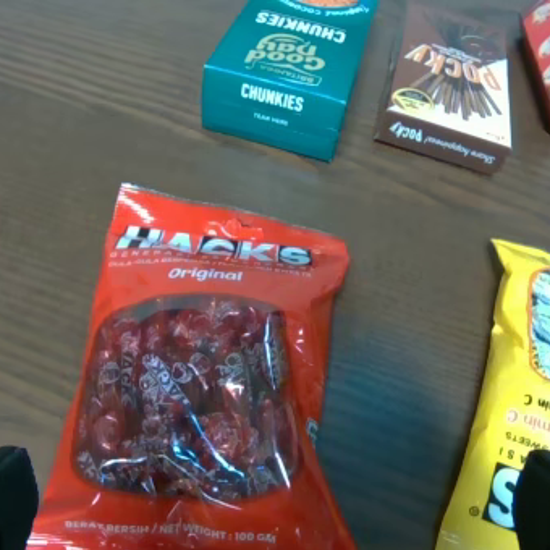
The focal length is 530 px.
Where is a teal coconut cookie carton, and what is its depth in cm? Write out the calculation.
Position in the image: (279, 73)
Opposite edges: (217, 45), (353, 81)
Span in the image = √((353 - 217)² + (81 - 45)²) = 141 px
True span ≈ 7.7 cm
Depth = focal length × true span / span in the image = 530 × 7.7 / 141 = 28.9 cm
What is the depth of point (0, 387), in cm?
20.3
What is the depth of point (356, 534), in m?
0.19
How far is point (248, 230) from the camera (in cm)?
25.3
